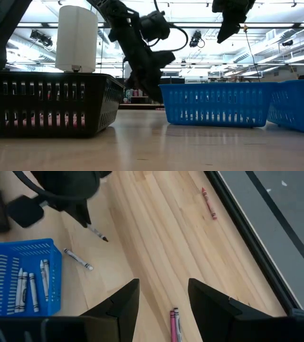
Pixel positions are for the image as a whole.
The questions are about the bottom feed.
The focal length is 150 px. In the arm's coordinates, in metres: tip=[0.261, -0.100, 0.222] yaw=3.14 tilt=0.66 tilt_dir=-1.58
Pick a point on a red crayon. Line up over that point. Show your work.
Red crayon: pixel (208, 203)
Going straight down, the gripper lands at: (154, 298)
Offset right in the image ≈ 0.137 m
Offset up in the image ≈ 0.230 m
Image right, in the arm's axes = (cos(yaw), sin(yaw)) = (cos(3.14), sin(3.14)) = (-1.000, 0.002)
Image up, in the arm's axes = (-sin(yaw), cos(yaw)) = (-0.002, -1.000)
Move = offset right * image right + offset up * image up = 0.137 * (-1.000, 0.002) + 0.230 * (-0.002, -1.000) = (-0.137, -0.230) m
Goal = tip + move = (0.261, -0.100) + (-0.137, -0.230) = (0.124, -0.330) m
Length of the move = sqrt((-0.137)^2 + (-0.230)^2) = 0.268 m
Lined up already (within 0.02 m)? 0.268 >= 0.02, so no
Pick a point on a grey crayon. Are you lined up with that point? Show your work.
Grey crayon: pixel (177, 324)
Going straight down, the gripper lands at: (154, 298)
Offset right in the image ≈ 0.046 m
Offset up in the image ≈ -0.051 m
Image right, in the arm's axes = (cos(yaw), sin(yaw)) = (cos(3.14), sin(3.14)) = (-1.000, 0.002)
Image up, in the arm's axes = (-sin(yaw), cos(yaw)) = (-0.002, -1.000)
Move = offset right * image right + offset up * image up = 0.046 * (-1.000, 0.002) + (-0.051) * (-0.002, -1.000) = (-0.046, 0.051) m
Goal = tip + move = (0.261, -0.100) + (-0.046, 0.051) = (0.215, -0.049) m
Length of the move = sqrt((-0.046)^2 + 0.051^2) = 0.069 m
Lined up (within 0.02 m)? 0.069 >= 0.02, so no
